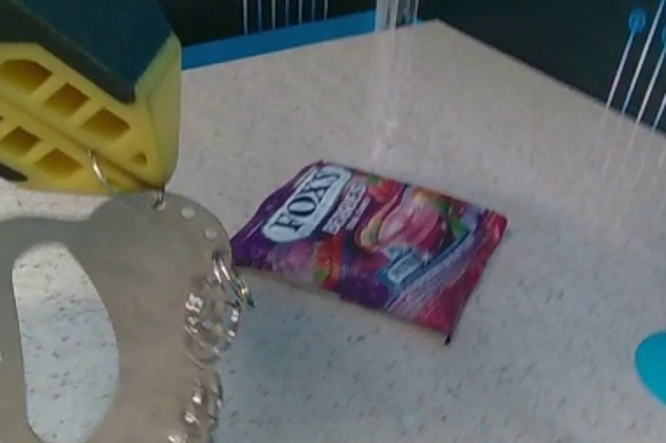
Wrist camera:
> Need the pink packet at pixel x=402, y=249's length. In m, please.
Around 0.166 meters
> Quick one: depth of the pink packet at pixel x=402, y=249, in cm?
Around 42.9 centimeters
